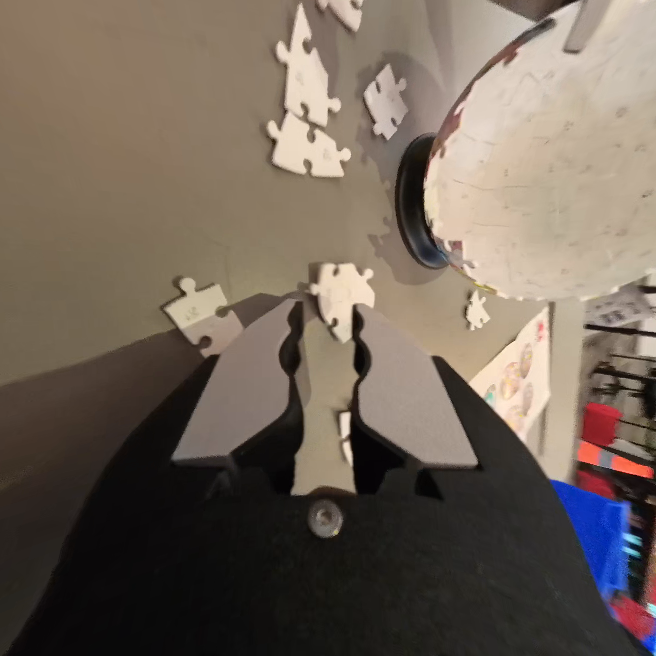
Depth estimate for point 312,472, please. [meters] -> Point 312,472 sits about 0.165 m away.
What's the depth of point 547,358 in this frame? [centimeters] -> Point 547,358 sits about 38.8 cm away.
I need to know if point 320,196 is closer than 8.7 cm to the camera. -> no
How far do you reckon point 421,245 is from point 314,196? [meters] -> Close to 0.087 m.
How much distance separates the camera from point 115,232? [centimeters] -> Around 9.8 cm.
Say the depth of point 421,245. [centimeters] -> 19.0 cm or so.
